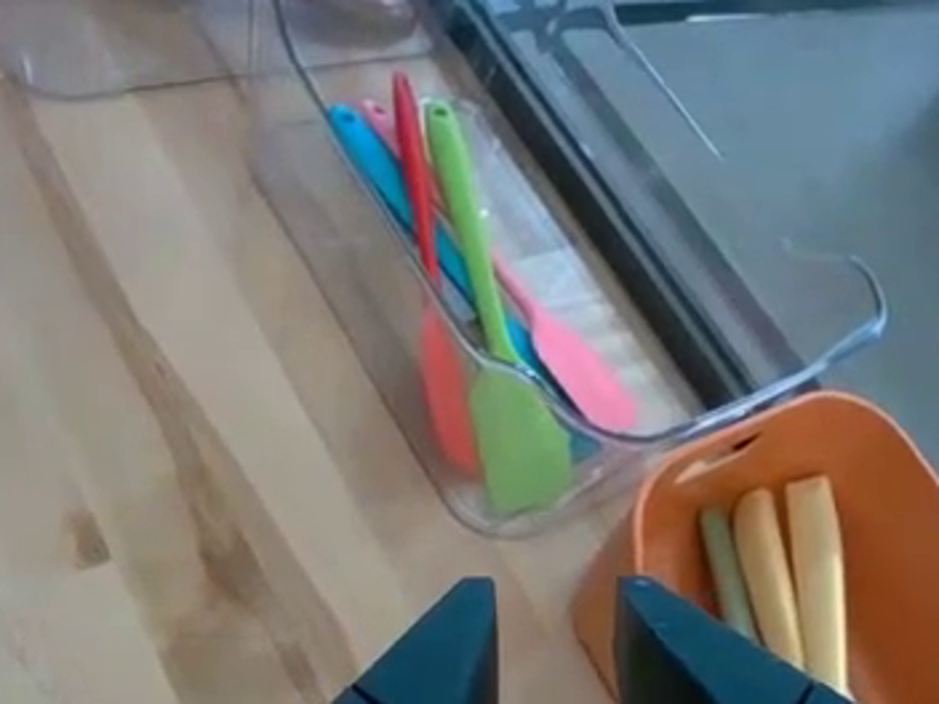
If the hand keeps moving straight where it points, how far until the fingertips are level with the orange bin seen at (894, 614), in cm? Just the number. Answer: 22.5
does the gripper need to shift right to line up with the orange bin seen at (894, 614) Answer: yes
